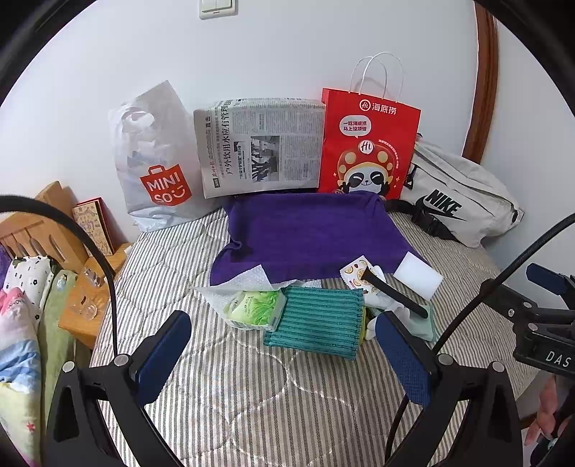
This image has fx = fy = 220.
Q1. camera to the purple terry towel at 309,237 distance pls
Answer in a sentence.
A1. By my estimate, the purple terry towel at 309,237 is 43.2 cm from the camera.

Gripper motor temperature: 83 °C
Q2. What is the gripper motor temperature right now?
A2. 83 °C

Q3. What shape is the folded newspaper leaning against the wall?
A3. Roughly rectangular

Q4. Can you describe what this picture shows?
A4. A robot gripper's black jaws are in front of a striped bed holding bags, a newspaper, folded cloths and a purple cloth, with a white wall behind.

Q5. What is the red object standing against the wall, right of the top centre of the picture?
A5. It is a red paper gift bag with a cartoon bear and panda on it.

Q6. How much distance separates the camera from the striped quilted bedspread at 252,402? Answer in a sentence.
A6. The estimated depth of the striped quilted bedspread at 252,402 from the camera is 22.1 cm.

